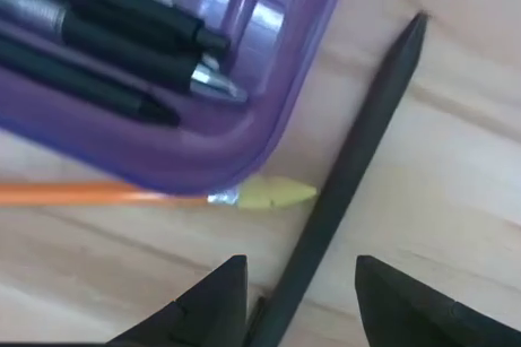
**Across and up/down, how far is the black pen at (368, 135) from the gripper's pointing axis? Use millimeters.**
Move 20 millimetres right and 36 millimetres up.

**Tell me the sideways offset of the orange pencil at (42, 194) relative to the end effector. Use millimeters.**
Estimate: 88 millimetres left.

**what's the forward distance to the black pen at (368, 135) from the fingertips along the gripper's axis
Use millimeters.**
Roughly 19 millimetres.

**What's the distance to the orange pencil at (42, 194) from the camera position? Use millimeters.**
Somewhere near 125 millimetres.

